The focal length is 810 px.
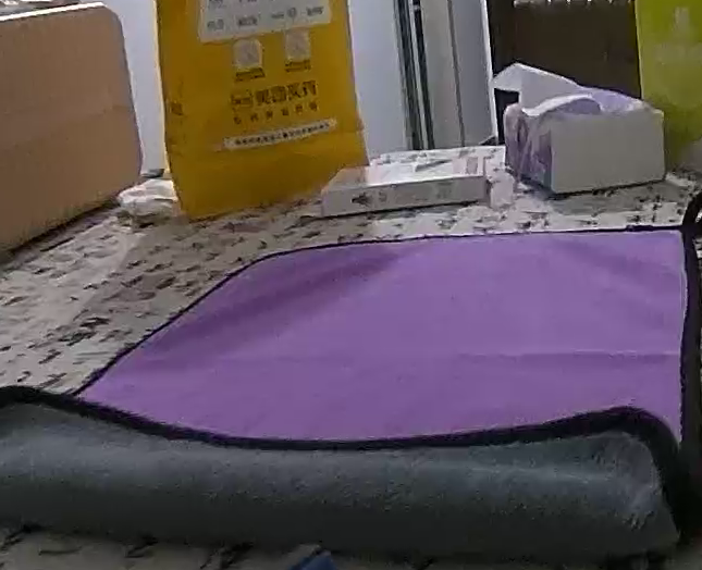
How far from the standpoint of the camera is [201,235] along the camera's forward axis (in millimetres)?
681

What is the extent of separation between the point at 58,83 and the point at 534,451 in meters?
0.74

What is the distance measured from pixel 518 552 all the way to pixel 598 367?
0.12 m

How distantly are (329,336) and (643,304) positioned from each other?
0.504ft

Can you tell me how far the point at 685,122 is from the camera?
2.039 feet

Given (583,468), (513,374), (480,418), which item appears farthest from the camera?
(513,374)

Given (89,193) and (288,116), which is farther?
(89,193)

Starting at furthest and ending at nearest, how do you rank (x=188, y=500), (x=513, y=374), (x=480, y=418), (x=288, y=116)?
(x=288, y=116) > (x=513, y=374) > (x=480, y=418) > (x=188, y=500)

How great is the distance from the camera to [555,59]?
133.9 centimetres

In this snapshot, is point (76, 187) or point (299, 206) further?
point (76, 187)

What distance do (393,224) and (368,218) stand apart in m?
0.04

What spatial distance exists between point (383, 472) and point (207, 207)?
548mm

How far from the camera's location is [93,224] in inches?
32.83

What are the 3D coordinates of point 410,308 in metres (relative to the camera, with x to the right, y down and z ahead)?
(0.031, 0.012, 0.414)

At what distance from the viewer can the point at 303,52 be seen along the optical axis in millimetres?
711

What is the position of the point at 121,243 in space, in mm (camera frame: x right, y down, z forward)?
(-211, -40, 718)

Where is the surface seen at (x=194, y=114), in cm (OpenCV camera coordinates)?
(-14.7, -15.4, 72.0)

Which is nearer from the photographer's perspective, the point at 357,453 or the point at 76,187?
the point at 357,453

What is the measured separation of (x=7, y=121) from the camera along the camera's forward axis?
74.5 centimetres

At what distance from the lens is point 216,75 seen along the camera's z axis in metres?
0.70

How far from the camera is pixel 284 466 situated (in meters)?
0.25

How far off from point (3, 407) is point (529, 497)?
0.732 feet

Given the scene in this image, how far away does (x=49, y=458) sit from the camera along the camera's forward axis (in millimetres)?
281
